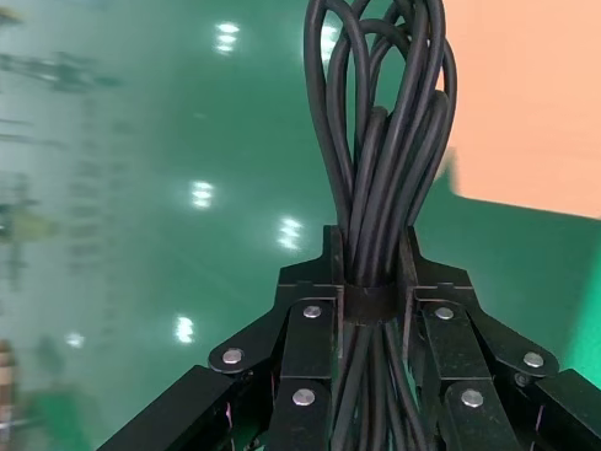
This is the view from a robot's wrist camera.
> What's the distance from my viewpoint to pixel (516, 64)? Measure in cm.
44.1 cm
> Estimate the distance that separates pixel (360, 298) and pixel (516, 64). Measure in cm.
36.5 cm
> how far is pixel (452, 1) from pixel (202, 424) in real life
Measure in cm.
49.2 cm
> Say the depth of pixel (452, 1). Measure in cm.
49.1 cm
